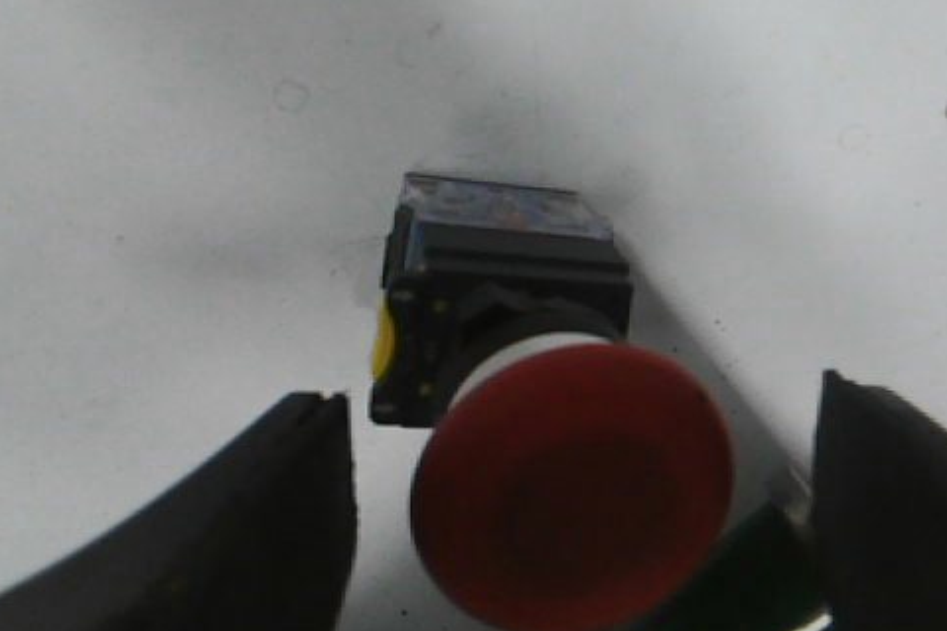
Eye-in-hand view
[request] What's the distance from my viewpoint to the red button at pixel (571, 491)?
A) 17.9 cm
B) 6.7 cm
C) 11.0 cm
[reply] C)
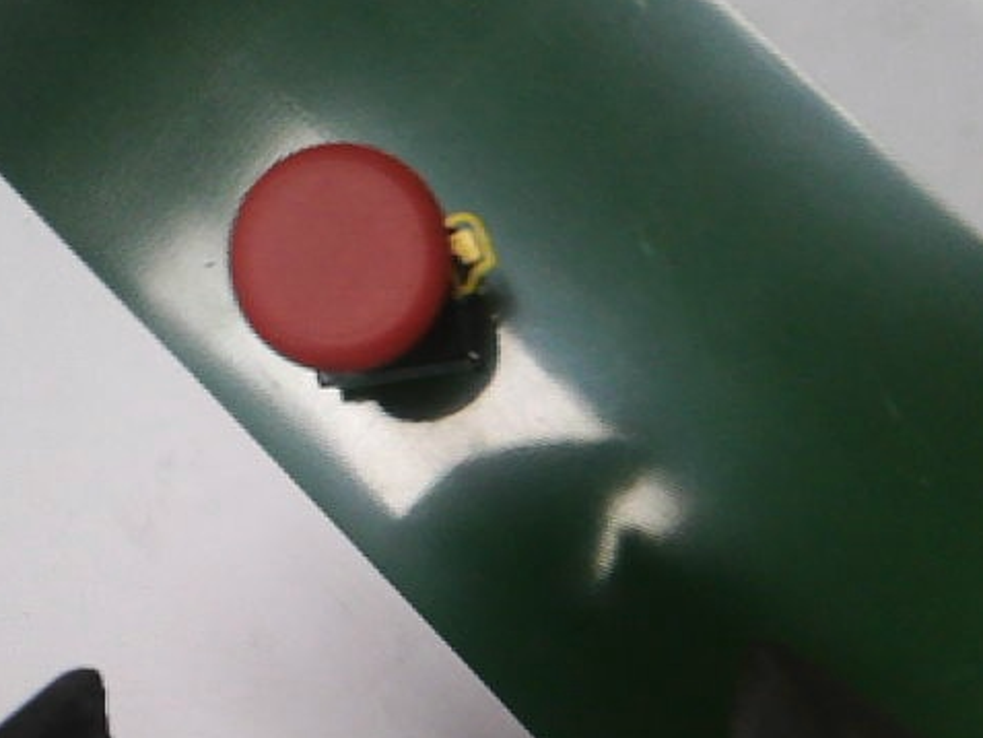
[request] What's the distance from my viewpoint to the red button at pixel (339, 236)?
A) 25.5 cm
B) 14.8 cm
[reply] B)
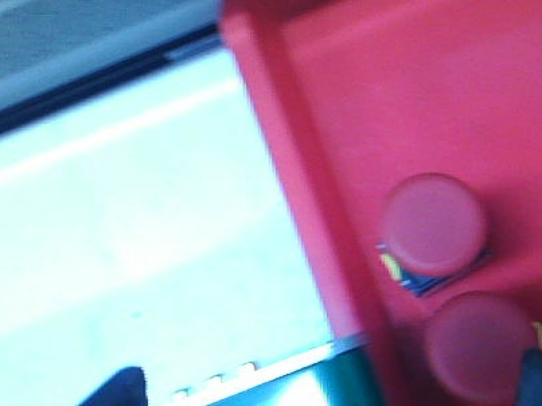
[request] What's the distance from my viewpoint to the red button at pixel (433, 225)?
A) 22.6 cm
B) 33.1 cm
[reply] A)
